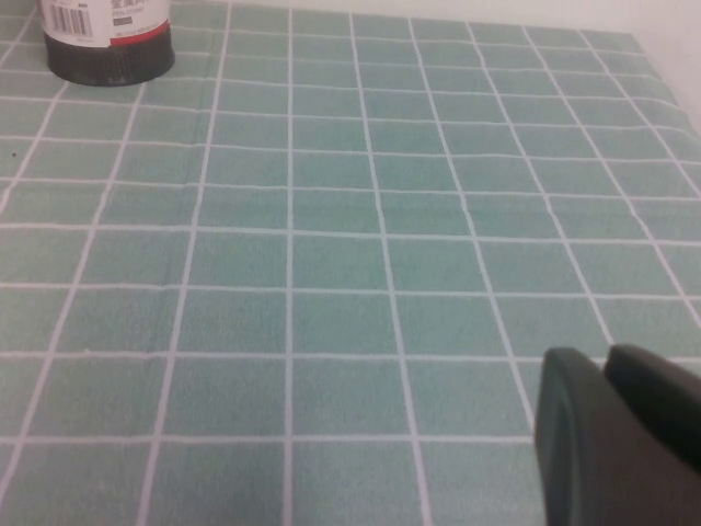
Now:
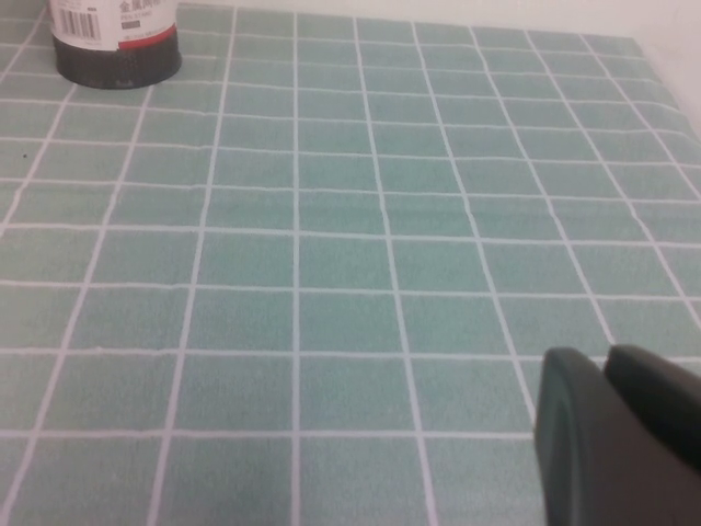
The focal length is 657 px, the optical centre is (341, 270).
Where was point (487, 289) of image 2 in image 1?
[484, 289]
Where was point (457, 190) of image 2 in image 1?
[453, 187]
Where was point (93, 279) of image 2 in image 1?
[82, 281]
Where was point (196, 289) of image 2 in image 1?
[187, 290]
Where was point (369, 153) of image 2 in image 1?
[365, 151]
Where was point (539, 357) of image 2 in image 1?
[537, 358]
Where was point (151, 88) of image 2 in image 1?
[144, 85]
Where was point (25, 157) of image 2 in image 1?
[14, 155]
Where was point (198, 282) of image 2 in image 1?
[190, 282]
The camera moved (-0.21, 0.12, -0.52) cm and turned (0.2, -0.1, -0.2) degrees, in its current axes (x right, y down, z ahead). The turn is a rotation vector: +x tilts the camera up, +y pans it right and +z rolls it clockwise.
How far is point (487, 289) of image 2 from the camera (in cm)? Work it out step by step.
Same point in image 1: (484, 289)
Lens distortion: small
With the camera's turn undone = (484, 289) rotated by (-0.2, 0.1, 0.2) degrees = (485, 292)
Shift in y = 292 - 289 = 3 px, too small to triangulate
Estimated depth ~ 28.9 cm
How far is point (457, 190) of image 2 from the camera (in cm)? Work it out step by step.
Same point in image 1: (453, 187)
Lens distortion: small
With the camera's turn undone = (453, 187) rotated by (-0.2, 0.1, 0.2) degrees = (454, 190)
Shift in x = 454 - 457 = -3 px, too small to triangulate
Estimated depth ~ 34.5 cm
